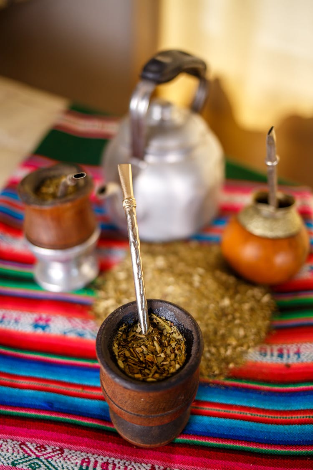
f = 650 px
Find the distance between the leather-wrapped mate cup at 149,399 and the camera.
~511 millimetres.

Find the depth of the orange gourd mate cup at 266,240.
~673 millimetres.

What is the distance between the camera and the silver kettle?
~724 millimetres.

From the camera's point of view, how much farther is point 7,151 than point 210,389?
~297 millimetres.

